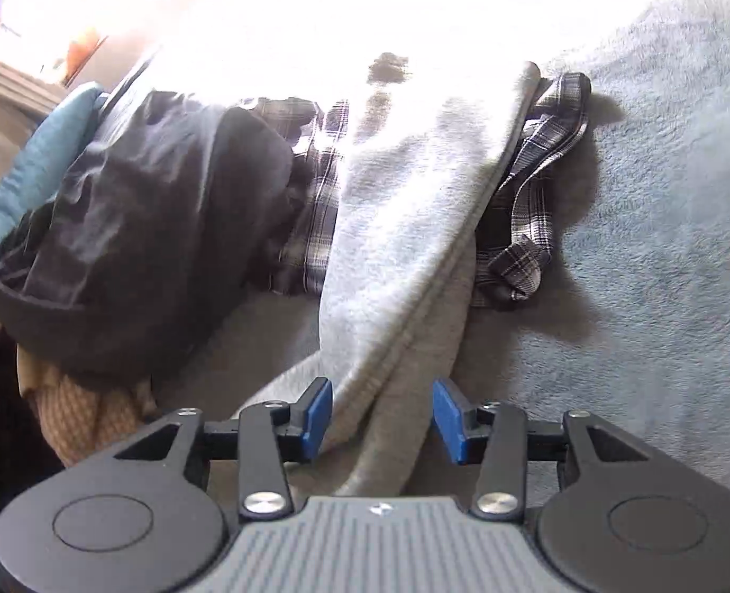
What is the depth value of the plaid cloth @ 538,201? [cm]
22.1 centimeters or so.
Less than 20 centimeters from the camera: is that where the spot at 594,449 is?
yes
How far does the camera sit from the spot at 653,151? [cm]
I'd say 20.0 centimeters.
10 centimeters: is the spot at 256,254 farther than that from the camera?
yes
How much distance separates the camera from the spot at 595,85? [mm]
Close to 239 millimeters.
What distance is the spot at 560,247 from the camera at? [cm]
Maybe 21.4 centimeters.
